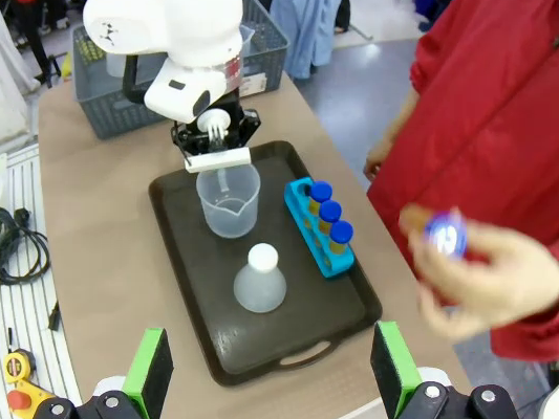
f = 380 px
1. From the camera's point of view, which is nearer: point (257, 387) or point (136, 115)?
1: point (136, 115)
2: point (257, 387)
2
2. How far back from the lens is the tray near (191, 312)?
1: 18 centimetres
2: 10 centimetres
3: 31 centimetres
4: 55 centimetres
4
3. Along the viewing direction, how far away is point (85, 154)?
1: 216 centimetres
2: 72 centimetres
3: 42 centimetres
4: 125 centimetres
2
